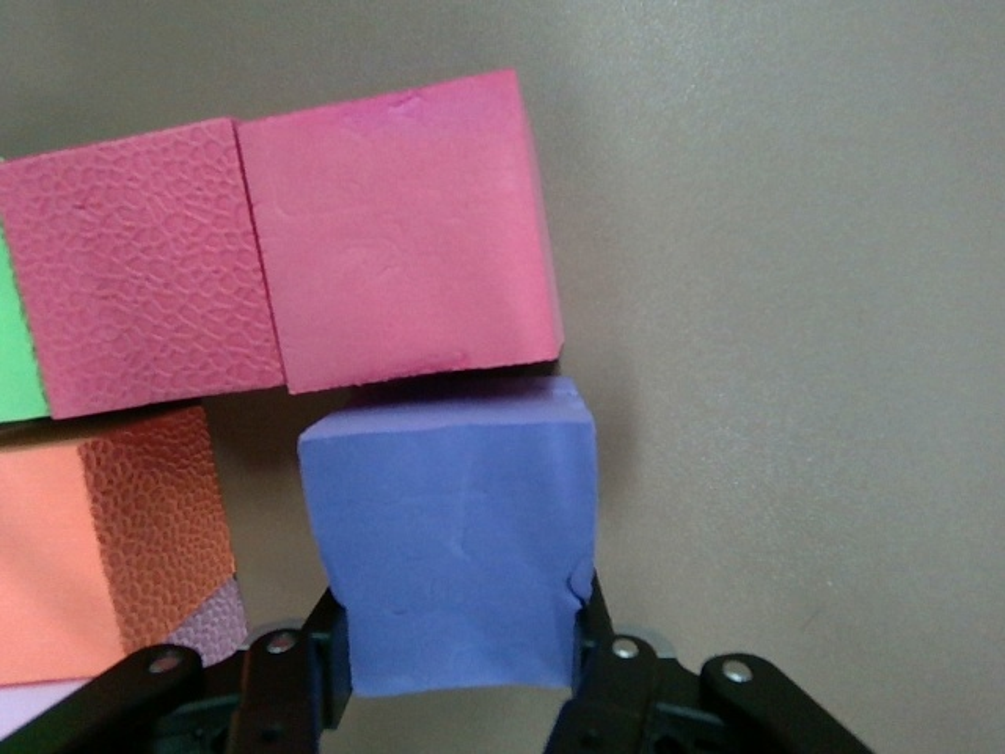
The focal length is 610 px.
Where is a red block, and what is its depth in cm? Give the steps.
Position in the image: (401, 228)
Endpoints: (264, 267), (543, 212)
Size in the image = sqrt((543 - 264)^2 + (267 - 212)^2) = 284 px
Real size ≈ 6.1 cm
Depth = focal length * real size / size in the image = 610 * 6.1 / 284 = 13.1 cm
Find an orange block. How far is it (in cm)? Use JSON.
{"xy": [95, 542], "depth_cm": 14.6}
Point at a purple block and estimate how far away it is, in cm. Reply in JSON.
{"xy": [457, 527], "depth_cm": 12.2}
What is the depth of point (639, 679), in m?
0.106
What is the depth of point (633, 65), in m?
0.171
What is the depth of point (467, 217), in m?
0.126
